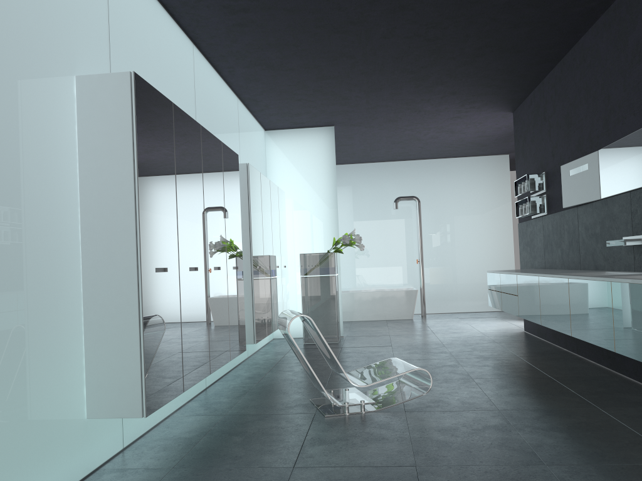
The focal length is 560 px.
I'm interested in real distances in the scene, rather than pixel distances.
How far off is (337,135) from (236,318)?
5.84m

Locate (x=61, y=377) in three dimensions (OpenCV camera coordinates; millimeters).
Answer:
(-1538, 743, 3290)

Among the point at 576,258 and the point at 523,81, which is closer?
the point at 576,258

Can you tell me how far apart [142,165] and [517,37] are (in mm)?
4774

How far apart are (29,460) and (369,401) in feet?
8.84

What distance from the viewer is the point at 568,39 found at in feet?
21.2

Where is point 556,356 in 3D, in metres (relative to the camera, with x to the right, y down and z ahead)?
(2.99, 1.31, 7.05)

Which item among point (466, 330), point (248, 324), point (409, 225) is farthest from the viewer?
point (409, 225)

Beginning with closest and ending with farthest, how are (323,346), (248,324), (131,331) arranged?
(131,331) → (323,346) → (248,324)

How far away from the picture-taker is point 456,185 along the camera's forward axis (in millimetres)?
13502

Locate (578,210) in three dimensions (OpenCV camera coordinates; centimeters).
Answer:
(312, -51, 672)

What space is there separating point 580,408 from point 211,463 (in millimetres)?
3011

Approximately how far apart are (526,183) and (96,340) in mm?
6492

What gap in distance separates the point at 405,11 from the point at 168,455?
4.61 meters

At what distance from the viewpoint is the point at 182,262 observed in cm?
431

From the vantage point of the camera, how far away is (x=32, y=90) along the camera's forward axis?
3142mm

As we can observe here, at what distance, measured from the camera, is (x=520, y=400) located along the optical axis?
16.2ft

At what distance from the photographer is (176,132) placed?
14.1 feet

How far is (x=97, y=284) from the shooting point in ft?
11.7

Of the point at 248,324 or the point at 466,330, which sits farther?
the point at 466,330

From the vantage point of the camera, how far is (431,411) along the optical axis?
471 centimetres

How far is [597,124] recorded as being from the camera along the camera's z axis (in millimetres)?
6103

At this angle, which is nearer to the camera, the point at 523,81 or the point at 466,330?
the point at 523,81
